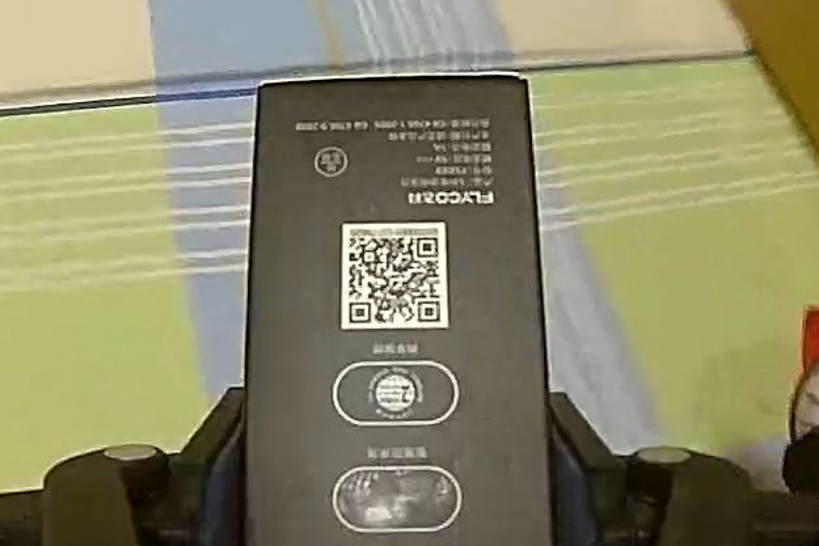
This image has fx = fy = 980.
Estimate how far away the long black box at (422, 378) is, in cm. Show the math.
Physical size ~ 4.1 cm
Endpoints: (247, 382), (546, 376)
Apparent size = sqrt((546 - 247)**2 + (382 - 376)**2) = 299 px
Distance = focal length * physical size / apparent size = 980 * 4.1 / 299 = 13.4 cm
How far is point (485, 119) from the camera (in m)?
0.148
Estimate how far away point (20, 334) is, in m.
0.295
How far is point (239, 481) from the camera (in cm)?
12.5
